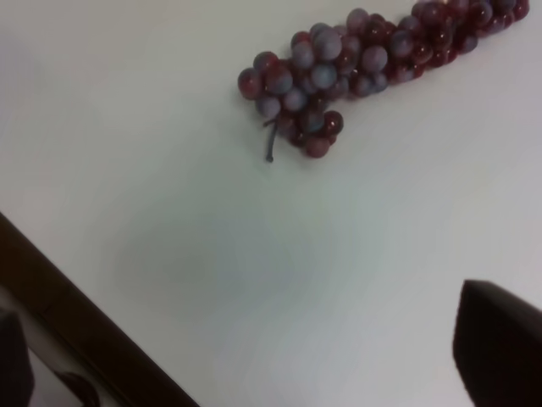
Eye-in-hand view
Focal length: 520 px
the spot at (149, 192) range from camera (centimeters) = 38.1
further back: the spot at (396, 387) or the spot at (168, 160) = spot at (168, 160)
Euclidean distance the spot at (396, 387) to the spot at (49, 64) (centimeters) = 36.0
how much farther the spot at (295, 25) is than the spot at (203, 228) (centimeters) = 7.3
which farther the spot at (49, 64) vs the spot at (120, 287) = spot at (49, 64)
